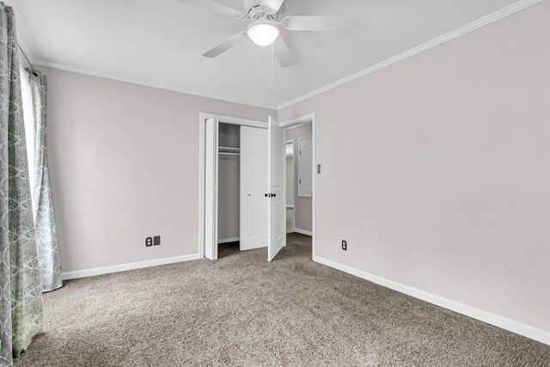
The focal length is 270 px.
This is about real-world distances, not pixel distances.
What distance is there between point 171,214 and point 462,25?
3722mm

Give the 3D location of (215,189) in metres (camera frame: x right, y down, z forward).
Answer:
(-0.85, 0.09, 3.90)

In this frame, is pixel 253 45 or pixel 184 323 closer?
pixel 184 323

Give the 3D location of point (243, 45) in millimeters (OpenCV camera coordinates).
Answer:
(-297, -1310, 2592)

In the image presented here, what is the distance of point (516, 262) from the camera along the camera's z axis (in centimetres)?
202

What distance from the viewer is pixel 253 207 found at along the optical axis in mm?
4547

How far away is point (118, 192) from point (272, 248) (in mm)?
2119

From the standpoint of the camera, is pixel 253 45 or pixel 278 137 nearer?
pixel 253 45

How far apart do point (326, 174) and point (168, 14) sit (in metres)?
2.50

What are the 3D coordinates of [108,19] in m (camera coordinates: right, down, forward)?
(-1.32, -1.31, 2.18)

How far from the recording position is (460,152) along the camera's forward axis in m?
2.34

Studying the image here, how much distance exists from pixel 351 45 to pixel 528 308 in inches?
100.0

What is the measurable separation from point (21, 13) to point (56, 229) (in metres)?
1.98

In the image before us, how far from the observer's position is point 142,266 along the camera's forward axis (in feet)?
11.5

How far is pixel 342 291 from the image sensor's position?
2748 mm

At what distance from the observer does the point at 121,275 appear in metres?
3.22

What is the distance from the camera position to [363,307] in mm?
2410

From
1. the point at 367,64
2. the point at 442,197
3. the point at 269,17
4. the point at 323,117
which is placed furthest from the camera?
the point at 323,117

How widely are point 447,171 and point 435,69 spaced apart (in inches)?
37.5

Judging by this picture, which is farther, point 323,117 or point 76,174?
point 323,117

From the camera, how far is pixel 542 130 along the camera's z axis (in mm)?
1905

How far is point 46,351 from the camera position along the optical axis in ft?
5.83

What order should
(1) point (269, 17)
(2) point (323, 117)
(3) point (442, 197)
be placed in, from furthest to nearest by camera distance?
1. (2) point (323, 117)
2. (3) point (442, 197)
3. (1) point (269, 17)
